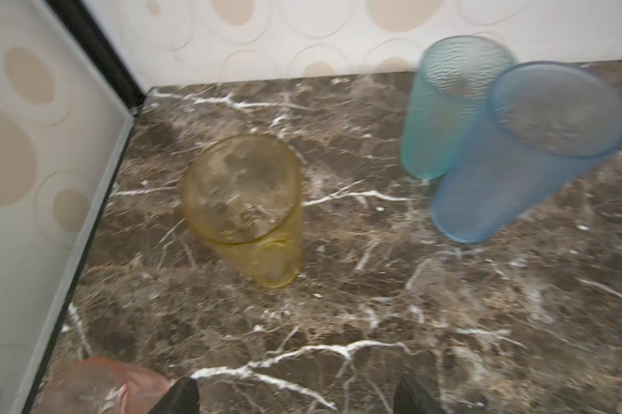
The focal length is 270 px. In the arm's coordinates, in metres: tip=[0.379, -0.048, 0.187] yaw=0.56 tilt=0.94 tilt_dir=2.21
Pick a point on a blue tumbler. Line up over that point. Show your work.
Blue tumbler: pixel (553, 120)
Going straight down, the gripper lands at: (314, 386)
Offset right in the picture ≈ 0.195 m
Offset up in the picture ≈ 0.173 m
Picture right, in the arm's axes = (cos(yaw), sin(yaw)) = (cos(0.56), sin(0.56)) = (0.847, 0.531)
Picture up, in the arm's axes = (-sin(yaw), cos(yaw)) = (-0.531, 0.847)
Move = offset right × picture right + offset up × picture up = 0.195 × (0.847, 0.531) + 0.173 × (-0.531, 0.847) = (0.073, 0.250) m
New position = tip + move = (0.379, -0.048) + (0.073, 0.250) = (0.452, 0.202) m
Length of the move = √(0.073² + 0.250²) = 0.260 m
Lined up before the move (within 0.02 m)? 0.260 ≥ 0.02, so no
